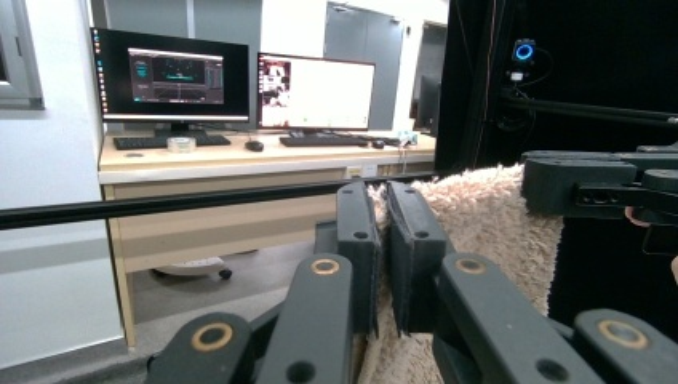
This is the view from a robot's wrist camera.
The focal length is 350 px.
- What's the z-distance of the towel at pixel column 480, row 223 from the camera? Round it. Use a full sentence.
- The towel at pixel column 480, row 223 sits 16 cm from the camera.
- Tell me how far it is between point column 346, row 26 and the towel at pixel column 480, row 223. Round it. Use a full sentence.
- The segment joining point column 346, row 26 and the towel at pixel column 480, row 223 has a length of 520 cm.
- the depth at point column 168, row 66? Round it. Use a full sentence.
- The distance from the camera to point column 168, row 66 comes out to 146 cm.
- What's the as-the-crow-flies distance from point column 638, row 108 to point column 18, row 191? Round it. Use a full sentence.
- The real-world distance between point column 638, row 108 and point column 18, row 191 is approximately 192 cm.
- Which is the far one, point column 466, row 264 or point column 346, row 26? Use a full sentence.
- Of the pair point column 466, row 264 and point column 346, row 26, the one farther out is point column 346, row 26.
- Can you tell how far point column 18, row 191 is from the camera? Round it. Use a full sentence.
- Measured from the camera, point column 18, row 191 is 100 cm away.
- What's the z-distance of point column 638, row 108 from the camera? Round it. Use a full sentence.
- The scene depth at point column 638, row 108 is 111 cm.
